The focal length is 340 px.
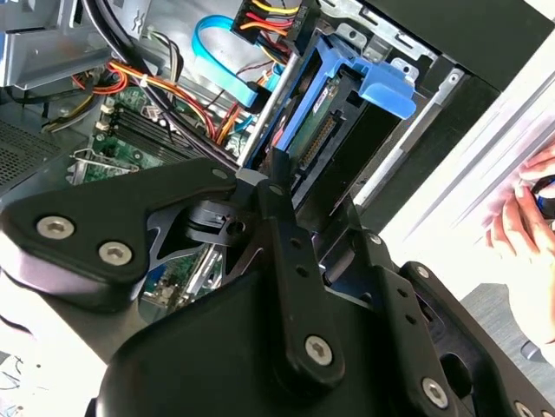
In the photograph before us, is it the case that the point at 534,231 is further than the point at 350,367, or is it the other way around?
the point at 534,231

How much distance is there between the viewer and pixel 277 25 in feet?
0.566

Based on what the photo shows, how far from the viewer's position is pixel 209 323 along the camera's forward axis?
2.60 inches

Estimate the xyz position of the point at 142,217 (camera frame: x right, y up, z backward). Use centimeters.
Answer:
(-3.1, -0.3, -7.9)

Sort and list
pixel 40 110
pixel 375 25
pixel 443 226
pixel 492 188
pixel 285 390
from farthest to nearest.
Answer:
pixel 443 226 > pixel 492 188 > pixel 40 110 > pixel 375 25 > pixel 285 390

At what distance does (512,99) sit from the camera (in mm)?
345

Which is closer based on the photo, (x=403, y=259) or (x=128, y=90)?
(x=128, y=90)

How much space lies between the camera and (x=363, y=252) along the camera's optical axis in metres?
0.115

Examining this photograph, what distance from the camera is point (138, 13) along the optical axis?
0.891 feet

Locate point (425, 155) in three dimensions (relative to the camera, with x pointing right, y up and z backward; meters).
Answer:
(0.086, 0.030, -0.197)

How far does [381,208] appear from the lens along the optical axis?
0.715ft

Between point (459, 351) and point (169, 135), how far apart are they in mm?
327

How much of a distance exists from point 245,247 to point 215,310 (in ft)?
0.151

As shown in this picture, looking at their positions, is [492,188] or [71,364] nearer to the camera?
[71,364]

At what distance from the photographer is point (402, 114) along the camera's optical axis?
113 mm

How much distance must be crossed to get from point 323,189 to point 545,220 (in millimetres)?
372

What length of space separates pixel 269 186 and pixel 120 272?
6.6 centimetres

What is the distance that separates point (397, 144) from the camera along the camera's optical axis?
0.204 metres

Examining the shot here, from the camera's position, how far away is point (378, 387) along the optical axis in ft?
0.230

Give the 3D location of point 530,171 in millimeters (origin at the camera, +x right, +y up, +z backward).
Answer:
(274, 38, -366)

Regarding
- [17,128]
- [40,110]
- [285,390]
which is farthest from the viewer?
[40,110]

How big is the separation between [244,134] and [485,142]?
262 millimetres

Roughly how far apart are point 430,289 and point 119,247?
0.302 feet
